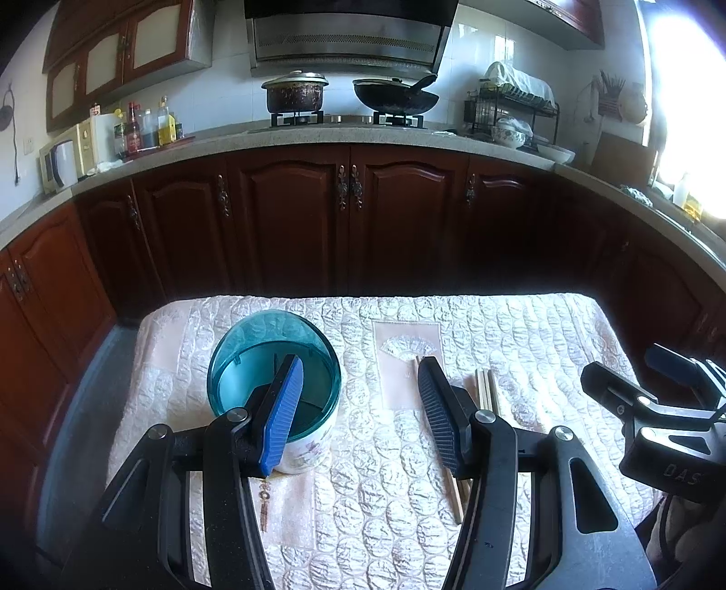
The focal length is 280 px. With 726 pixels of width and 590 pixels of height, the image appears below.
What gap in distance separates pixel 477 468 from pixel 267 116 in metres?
1.489

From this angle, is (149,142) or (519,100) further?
(519,100)

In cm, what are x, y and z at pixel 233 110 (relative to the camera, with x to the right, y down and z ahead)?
(-61.9, -92.7, 106.5)

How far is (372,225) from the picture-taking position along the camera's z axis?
94.5cm

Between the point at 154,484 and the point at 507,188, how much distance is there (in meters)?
1.140

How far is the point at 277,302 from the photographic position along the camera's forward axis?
16.44 inches

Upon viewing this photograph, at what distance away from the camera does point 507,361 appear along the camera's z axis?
0.390 metres

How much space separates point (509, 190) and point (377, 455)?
1.008 m

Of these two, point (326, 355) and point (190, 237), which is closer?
point (326, 355)

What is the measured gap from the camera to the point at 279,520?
0.211m

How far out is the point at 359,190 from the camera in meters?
0.868

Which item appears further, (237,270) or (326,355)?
(237,270)

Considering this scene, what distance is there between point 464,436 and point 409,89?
102.9cm

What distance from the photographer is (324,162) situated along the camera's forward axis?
800 millimetres

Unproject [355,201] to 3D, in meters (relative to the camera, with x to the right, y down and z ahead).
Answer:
(-0.012, -0.316, 0.888)

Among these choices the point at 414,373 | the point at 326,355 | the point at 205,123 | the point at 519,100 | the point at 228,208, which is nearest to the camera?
the point at 326,355

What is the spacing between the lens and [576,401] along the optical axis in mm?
319

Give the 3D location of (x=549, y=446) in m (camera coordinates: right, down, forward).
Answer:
(0.059, 0.046, 0.063)

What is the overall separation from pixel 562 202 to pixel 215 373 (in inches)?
46.20

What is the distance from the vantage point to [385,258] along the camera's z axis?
102.5cm

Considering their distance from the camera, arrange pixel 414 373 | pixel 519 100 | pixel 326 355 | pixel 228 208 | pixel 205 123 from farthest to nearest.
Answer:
pixel 205 123, pixel 519 100, pixel 228 208, pixel 414 373, pixel 326 355

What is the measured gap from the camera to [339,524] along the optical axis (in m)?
0.215

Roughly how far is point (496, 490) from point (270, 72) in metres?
1.520
